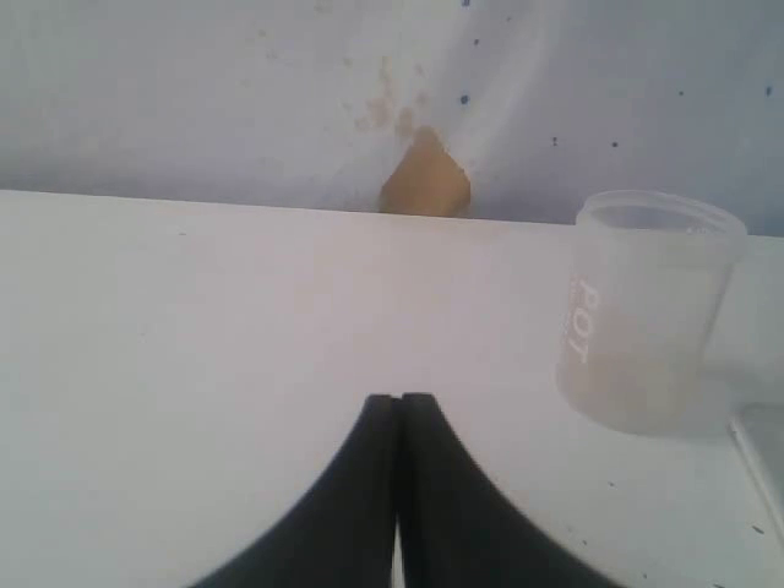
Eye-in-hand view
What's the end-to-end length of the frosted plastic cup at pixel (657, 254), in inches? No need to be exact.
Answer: I make the frosted plastic cup at pixel (657, 254) about 6 in.
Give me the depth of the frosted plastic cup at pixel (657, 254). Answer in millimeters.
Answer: Approximately 338 mm.
